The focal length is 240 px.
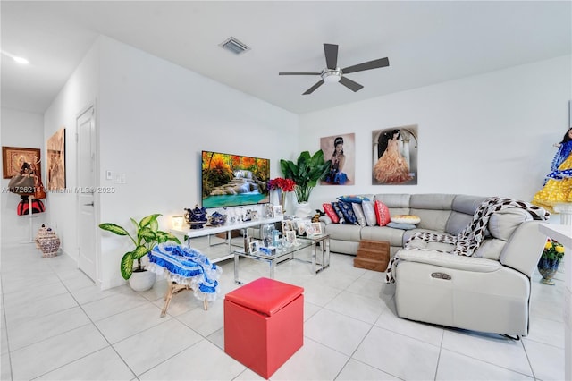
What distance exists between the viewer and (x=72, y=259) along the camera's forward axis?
3703 millimetres

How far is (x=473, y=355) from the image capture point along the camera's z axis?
1.58 metres

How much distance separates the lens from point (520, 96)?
3420mm

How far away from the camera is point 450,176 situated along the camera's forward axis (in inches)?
156

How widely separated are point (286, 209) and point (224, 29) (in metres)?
3.65

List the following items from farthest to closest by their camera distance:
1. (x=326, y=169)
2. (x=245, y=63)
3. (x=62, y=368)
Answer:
1. (x=326, y=169)
2. (x=245, y=63)
3. (x=62, y=368)

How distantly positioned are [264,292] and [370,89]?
3958 mm

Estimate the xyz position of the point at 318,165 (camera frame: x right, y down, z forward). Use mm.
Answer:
(695, -543, 5129)

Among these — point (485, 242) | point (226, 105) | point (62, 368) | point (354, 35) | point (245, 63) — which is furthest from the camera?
point (226, 105)

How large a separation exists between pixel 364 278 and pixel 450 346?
1.27 m

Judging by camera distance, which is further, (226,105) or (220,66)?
(226,105)

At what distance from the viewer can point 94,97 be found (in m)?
2.77

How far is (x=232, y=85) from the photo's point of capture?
400cm

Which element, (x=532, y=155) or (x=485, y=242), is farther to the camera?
(x=532, y=155)

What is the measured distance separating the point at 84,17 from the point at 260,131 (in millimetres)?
2809

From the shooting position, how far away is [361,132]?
15.8 feet

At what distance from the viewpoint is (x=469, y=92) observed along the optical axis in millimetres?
3764

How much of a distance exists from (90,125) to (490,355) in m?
4.35

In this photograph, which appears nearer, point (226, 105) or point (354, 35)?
point (354, 35)

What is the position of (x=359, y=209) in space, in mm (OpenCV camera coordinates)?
(1227, 320, 4008)

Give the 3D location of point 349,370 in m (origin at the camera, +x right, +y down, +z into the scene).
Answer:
(0.38, 1.10, 1.46)

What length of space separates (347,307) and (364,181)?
9.87 ft

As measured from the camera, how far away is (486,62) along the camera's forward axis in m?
3.30
